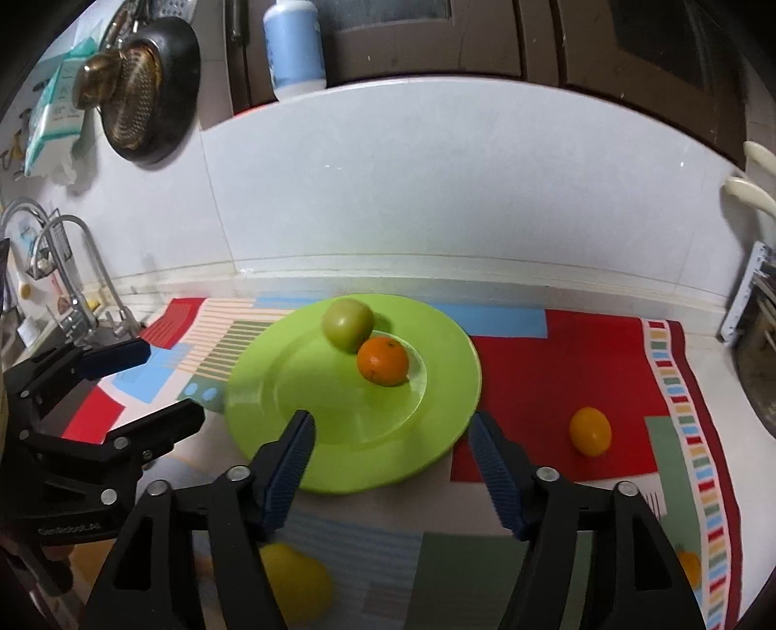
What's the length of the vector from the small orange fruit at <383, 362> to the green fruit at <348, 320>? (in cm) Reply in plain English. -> Around 6.1 centimeters.
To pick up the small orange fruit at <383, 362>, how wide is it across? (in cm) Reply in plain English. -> Probably around 4.2 centimeters.
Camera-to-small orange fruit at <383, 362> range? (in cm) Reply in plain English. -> It's about 23.0 centimeters away.
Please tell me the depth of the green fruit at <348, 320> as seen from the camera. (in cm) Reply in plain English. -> I'd estimate 26.8 centimeters.
